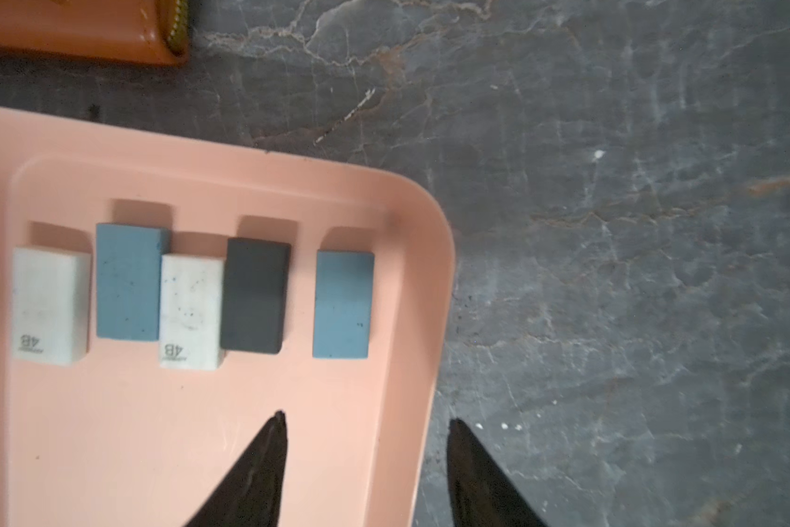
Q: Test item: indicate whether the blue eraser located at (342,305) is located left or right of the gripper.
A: Left
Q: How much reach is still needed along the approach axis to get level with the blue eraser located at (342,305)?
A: 5 cm
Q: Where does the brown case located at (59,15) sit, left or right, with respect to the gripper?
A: Left
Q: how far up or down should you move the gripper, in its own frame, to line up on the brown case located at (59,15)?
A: Up: 11 cm
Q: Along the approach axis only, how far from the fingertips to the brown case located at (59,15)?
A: 6 cm
